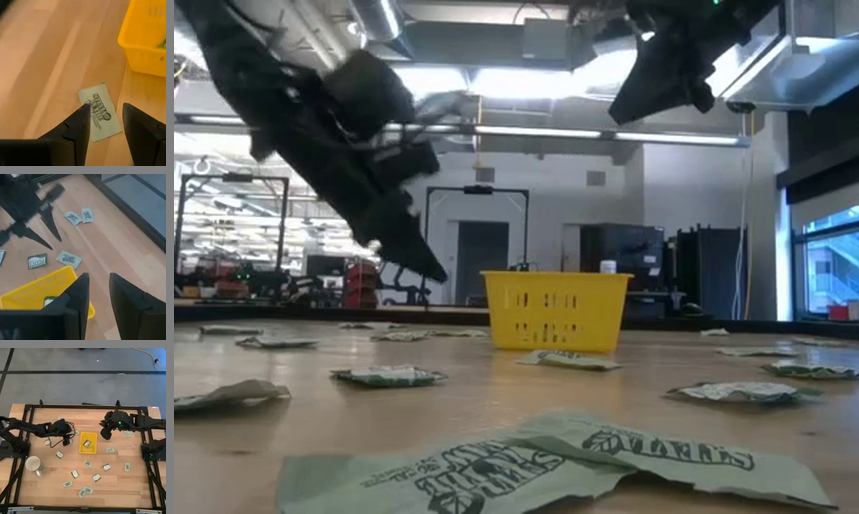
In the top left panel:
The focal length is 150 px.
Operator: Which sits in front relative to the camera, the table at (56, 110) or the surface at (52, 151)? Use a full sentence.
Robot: Between the surface at (52, 151) and the table at (56, 110), the nearer to the camera turns out to be the surface at (52, 151).
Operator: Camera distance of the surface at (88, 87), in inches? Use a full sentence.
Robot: Looking through the camera, the surface at (88, 87) is about 7.0 inches away.
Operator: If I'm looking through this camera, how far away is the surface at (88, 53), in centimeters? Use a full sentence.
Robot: The distance from the camera to the surface at (88, 53) is 20.3 centimeters.
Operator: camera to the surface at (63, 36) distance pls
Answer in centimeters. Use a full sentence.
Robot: The camera is separated from the surface at (63, 36) by 23.1 centimeters.
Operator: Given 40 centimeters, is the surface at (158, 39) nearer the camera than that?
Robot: Yes
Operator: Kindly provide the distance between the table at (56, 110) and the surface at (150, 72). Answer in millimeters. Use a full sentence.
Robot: The real-world distance between the table at (56, 110) and the surface at (150, 72) is approximately 114 millimeters.
